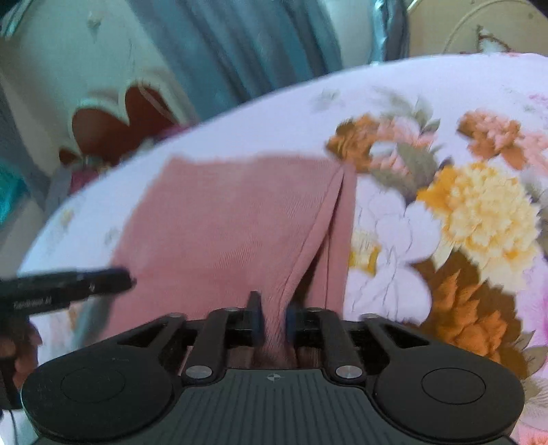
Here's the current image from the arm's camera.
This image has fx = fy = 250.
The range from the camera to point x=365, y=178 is 230mm.
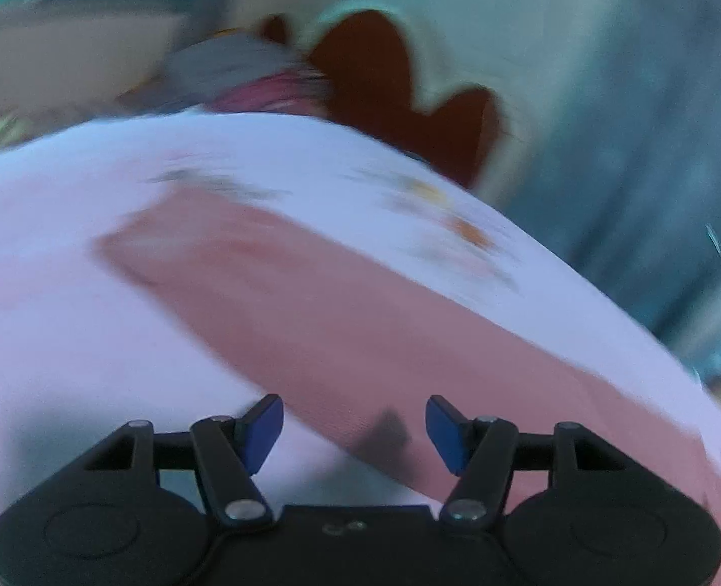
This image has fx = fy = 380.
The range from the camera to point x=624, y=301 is 1202mm.
